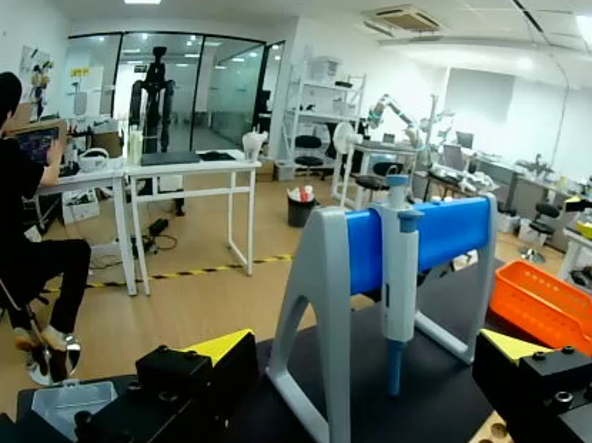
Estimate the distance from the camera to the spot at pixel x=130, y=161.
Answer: 152 cm.
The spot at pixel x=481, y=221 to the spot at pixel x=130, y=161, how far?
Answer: 171 cm.
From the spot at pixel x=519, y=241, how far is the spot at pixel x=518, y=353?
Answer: 383 cm.
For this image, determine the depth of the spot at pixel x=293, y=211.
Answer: 275 cm.
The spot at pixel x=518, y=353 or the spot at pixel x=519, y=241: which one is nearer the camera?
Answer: The spot at pixel x=518, y=353.
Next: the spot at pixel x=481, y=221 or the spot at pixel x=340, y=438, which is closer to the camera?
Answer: The spot at pixel x=340, y=438.
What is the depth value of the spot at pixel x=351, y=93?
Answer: 489 cm.
